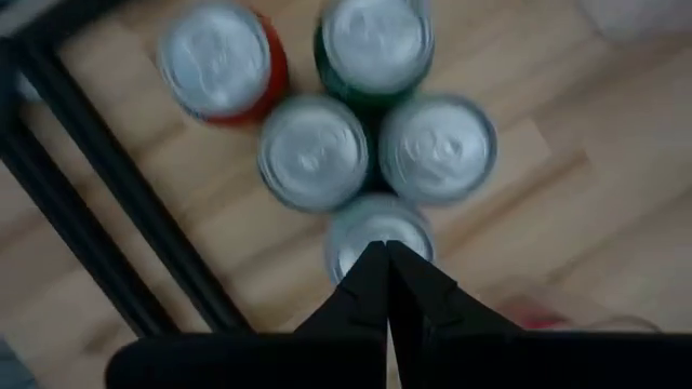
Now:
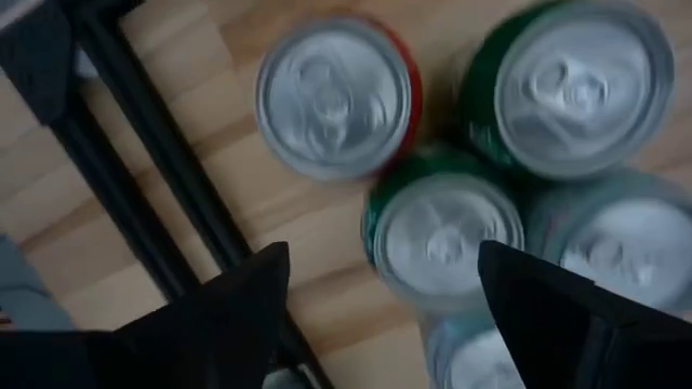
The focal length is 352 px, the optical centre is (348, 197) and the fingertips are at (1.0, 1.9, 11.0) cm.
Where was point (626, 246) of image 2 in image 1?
[437, 133]
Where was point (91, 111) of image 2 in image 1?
[33, 133]
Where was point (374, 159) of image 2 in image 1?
[251, 95]
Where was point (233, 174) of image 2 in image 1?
[166, 172]
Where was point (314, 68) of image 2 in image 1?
[202, 37]
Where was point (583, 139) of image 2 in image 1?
[389, 57]
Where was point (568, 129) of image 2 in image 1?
[377, 52]
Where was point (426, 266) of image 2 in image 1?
[301, 172]
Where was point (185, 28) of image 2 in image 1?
[116, 53]
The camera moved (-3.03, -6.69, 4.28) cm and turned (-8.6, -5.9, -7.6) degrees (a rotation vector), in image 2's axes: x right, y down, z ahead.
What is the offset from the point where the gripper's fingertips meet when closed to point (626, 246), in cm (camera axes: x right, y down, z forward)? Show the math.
Same point in image 1: (437, 133)
Lens distortion: small
With the camera's turn undone = (437, 133) rotated by (8.6, 5.9, 7.6) degrees = (493, 89)
Disparity in y = 89 - 246 = -157 px
Pixels from centre = 89 - 197 = -108 px
Depth = (focal length × move down - pixels from centre × move ahead) / disparity = (352 × (-6.69) - (-108) × 4.28) / (-157) = (-2354.88 - (-462.24)) / (-157) = -1892.64 / (-157) = 12.1 cm
Right of the camera = (x - centre x) × depth / focal length = (626 - 348) × 12.1 / 352 = 9.6 cm
Down from the camera = (y - centre y) × depth / focal length = (246 - 197) × 12.1 / 352 = 1.7 cm
From the fingertips = (right, down, depth) - fingertips = (9.6, 1.7, 12.1) - (1.0, 1.9, 11.0) = (8.6, -0.2, 1.1) cm
Between the fingers? no
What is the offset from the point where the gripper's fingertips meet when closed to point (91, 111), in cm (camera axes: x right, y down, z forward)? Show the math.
Same point in image 1: (33, 133)
Lens distortion: small
With the camera's turn undone = (33, 133) rotated by (8.6, 5.9, 7.6) degrees = (94, 46)
Disparity in y = 46 - 111 = -65 px
Pixels from centre = 46 - 197 = -151 px
Depth = (focal length × move down - pixels from centre × move ahead) / disparity = (352 × (-6.69) - (-151) × 4.28) / (-65) = (-2354.88 - (-646.28)) / (-65) = -1708.6 / (-65) = 26.3 cm
Right of the camera ≈ -19.5 cm
Down from the camera ≈ -6.5 cm
From the fingertips = (right, down, depth) - fingertips = (-19.5, -6.5, 26.3) - (1.0, 1.9, 11.0) = (-20.5, -8.4, 15.3) cm
Between the fingers? no
